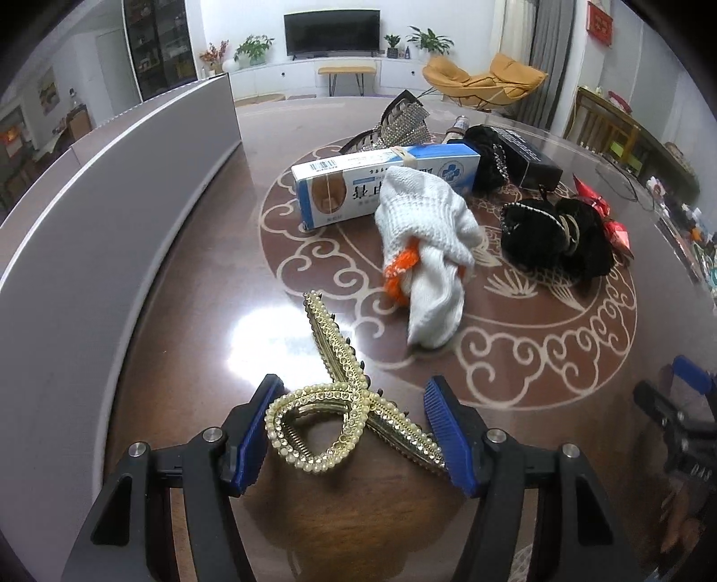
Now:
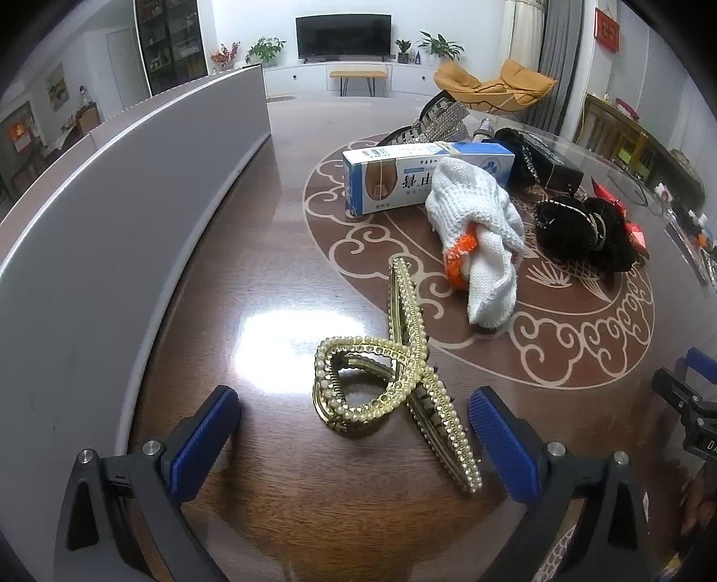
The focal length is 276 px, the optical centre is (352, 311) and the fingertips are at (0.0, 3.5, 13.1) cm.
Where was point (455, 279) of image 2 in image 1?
[396, 296]
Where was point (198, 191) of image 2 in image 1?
[161, 212]
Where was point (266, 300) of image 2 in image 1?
[219, 323]
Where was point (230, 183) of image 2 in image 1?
[196, 198]
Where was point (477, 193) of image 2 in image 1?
[424, 203]
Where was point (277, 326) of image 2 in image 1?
[228, 348]
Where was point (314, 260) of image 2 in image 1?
[264, 279]
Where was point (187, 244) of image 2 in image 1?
[152, 266]
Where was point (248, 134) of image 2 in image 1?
[214, 147]
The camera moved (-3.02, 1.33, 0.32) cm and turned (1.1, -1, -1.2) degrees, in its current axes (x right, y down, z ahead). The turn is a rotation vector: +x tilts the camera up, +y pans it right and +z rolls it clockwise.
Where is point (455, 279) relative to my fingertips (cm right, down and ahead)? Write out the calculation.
Match in image 1: (396, 296)
Lens distortion: too large to triangulate
Depth by eye ~ 14.1 cm
Right of the camera ~ 5.5 cm
Down from the camera ~ -1.7 cm
From the fingertips = (right, down, depth) - fingertips = (5.5, -1.7, 14.1) - (0.0, 3.5, 13.1) = (5.5, -5.2, 1.0) cm
Between the fingers? no
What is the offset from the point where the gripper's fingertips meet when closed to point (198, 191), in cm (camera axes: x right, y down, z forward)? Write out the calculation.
Match in image 1: (161, 212)
Lens distortion: too large to triangulate
Depth by eye ~ 16.6 cm
Right of the camera ~ -11.4 cm
Down from the camera ~ -8.9 cm
From the fingertips = (right, down, depth) - fingertips = (-11.4, -8.9, 16.6) - (0.0, 3.5, 13.1) = (-11.4, -12.4, 3.5) cm
Between the fingers? no
